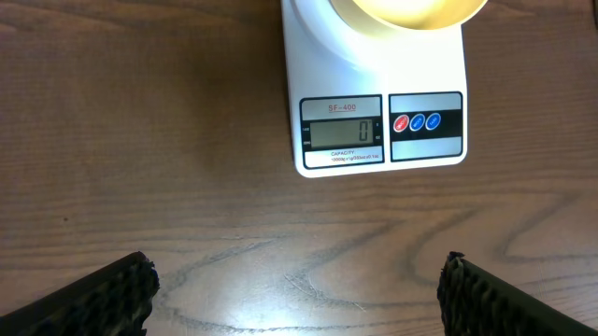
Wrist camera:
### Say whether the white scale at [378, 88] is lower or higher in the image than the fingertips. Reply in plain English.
The white scale at [378, 88] is higher in the image.

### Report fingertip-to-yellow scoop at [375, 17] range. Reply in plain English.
Measured from the fingertips, the yellow scoop is 155 millimetres away.

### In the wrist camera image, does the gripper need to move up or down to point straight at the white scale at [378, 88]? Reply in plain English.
In the camera picture, the vertical way to aim at the white scale is up.

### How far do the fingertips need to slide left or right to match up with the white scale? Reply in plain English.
Taken left-right from the claw, the white scale is located 63 millimetres to the right.

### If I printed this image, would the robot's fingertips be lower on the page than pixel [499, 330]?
No.

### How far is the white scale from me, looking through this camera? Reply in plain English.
The depth of the white scale is 243 millimetres.

